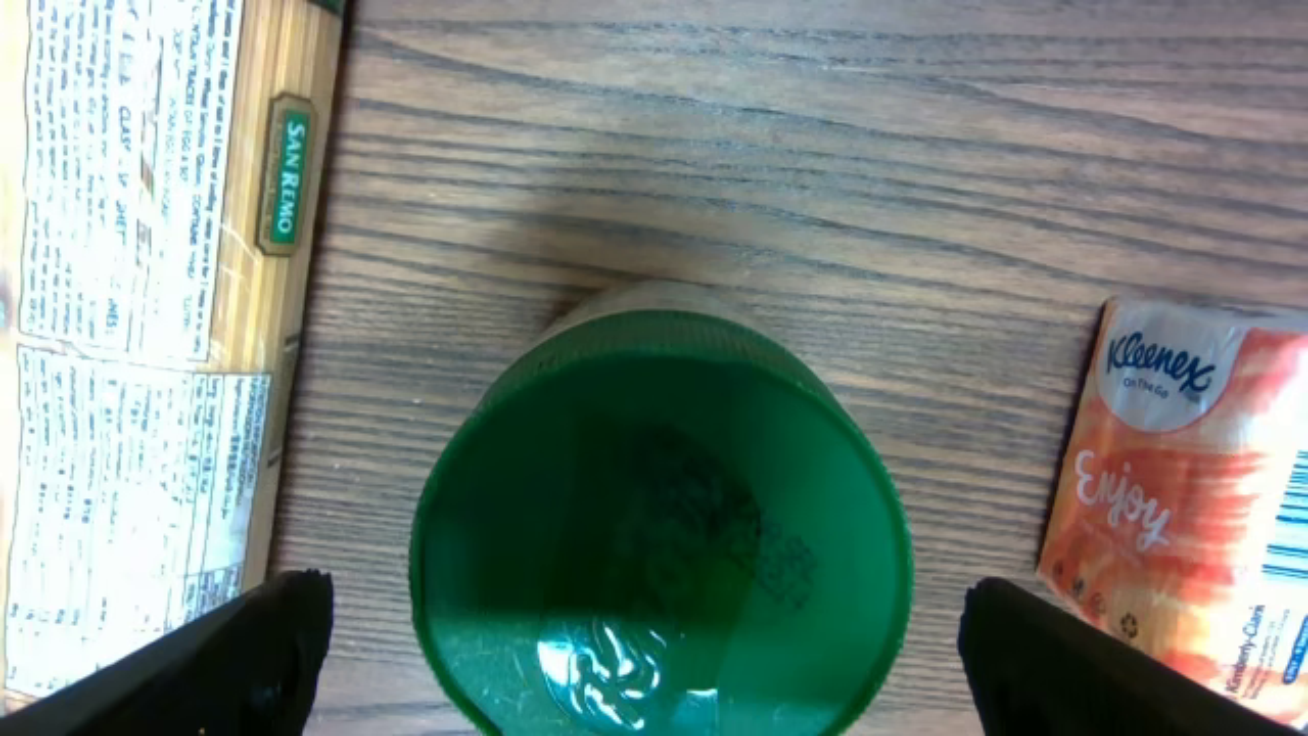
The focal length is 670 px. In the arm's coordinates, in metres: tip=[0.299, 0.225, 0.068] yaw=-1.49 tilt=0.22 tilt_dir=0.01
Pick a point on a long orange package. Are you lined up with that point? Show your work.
Long orange package: pixel (1174, 559)
Going straight down, the gripper lands at: (646, 608)
Offset right in the picture ≈ 0.103 m
Offset up in the picture ≈ -0.008 m (measured parallel to the ground, though from here the point appears above the landing spot)
Picture right, in the arm's axes = (cos(yaw), sin(yaw)) = (cos(-1.49), sin(-1.49)) = (0.081, -0.997)
Picture up, in the arm's axes = (-sin(yaw), cos(yaw)) = (0.997, 0.081)
Move = offset right * picture right + offset up * picture up = 0.103 * (0.081, -0.997) + (-0.008) * (0.997, 0.081) = (0.000, -0.103) m
Goal = tip + move = (0.299, 0.225) + (0.000, -0.103) = (0.299, 0.122) m
Distance to move = sqrt(0.000^2 + (-0.103)^2) = 0.103 m
Lined up (within 0.02 m)? 0.103 >= 0.02, so no
